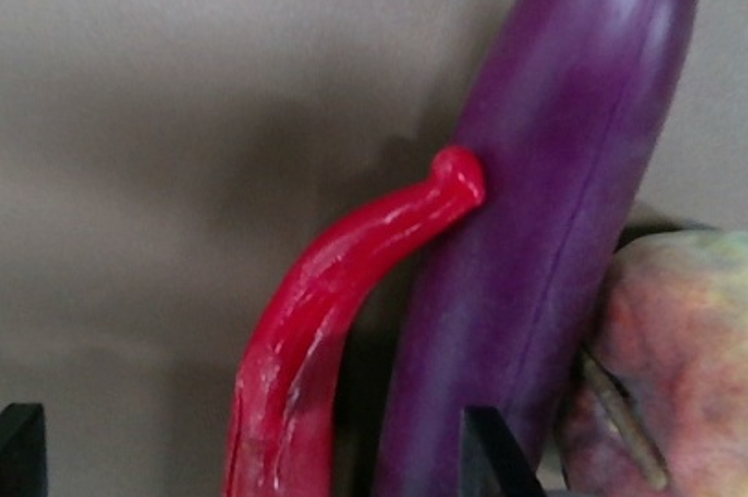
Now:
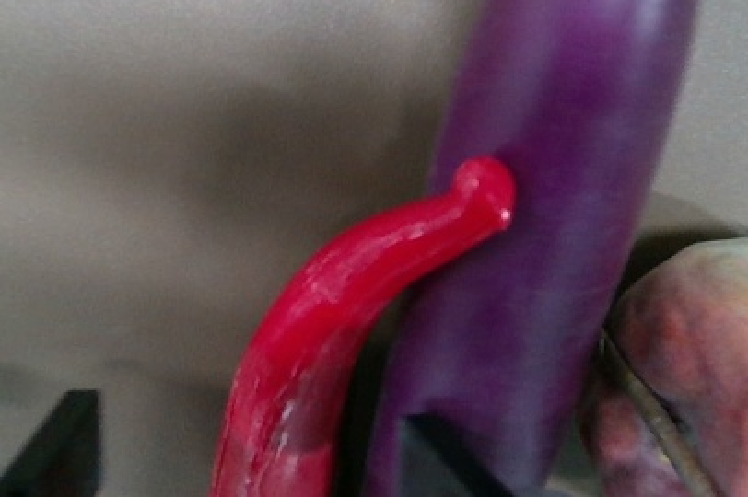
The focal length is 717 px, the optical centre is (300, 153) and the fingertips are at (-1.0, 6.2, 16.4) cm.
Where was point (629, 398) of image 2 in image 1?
[583, 376]
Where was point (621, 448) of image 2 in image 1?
[578, 421]
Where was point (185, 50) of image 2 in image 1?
[178, 71]
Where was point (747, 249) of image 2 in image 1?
[684, 240]
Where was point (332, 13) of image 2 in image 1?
[313, 38]
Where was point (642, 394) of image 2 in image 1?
[594, 372]
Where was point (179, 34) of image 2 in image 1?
[173, 57]
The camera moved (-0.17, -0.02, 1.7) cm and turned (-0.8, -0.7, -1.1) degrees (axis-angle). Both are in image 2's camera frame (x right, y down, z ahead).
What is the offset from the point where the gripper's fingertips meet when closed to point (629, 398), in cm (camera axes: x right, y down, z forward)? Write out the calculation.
Match in image 1: (583, 376)
Lens distortion: small
With the camera's turn undone = (583, 376) rotated by (0.8, 0.7, 1.1) degrees = (588, 372)
Shift in x = 588 - 629 = -41 px
Pixels from centre = 588 - 300 = 288 px
Depth = (focal length * move right - pixels from centre * move ahead) / shift = (717 * (-0.17) - 288 * 1.7) / (-41) = (-121.89 - 489.6) / (-41) = -611.49 / (-41) = 14.9 cm
Right of the camera = (x - centre x) * depth / focal length = (629 - 300) * 14.9 / 717 = 6.8 cm
Down from the camera = (y - centre y) * depth / focal length = (398 - 153) * 14.9 / 717 = 5.1 cm
From the fingertips = (right, down, depth) - fingertips = (6.8, 5.1, 14.9) - (-1.0, 6.2, 16.4) = (7.8, -1.1, -1.5) cm
Would closing now pinch that exact spot? no
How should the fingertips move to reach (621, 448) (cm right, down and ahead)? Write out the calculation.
Match in image 1: (578, 421)
Lens distortion: small
With the camera's turn undone = (578, 421) rotated by (0.8, 0.7, 1.1) degrees = (582, 416)
Shift in x = 582 - 621 = -39 px
Pixels from centre = 582 - 300 = 282 px
Depth = (focal length * move right - pixels from centre * move ahead) / shift = (717 * (-0.17) - 282 * 1.7) / (-39) = (-121.89 - 479.4) / (-39) = -601.29 / (-39) = 15.4 cm
Right of the camera = (x - centre x) * depth / focal length = (621 - 300) * 15.4 / 717 = 6.9 cm
Down from the camera = (y - centre y) * depth / focal length = (448 - 153) * 15.4 / 717 = 6.3 cm
From the fingertips = (right, down, depth) - fingertips = (6.9, 6.3, 15.4) - (-1.0, 6.2, 16.4) = (7.9, 0.1, -1.0) cm
Would closing now pinch that exact spot? no
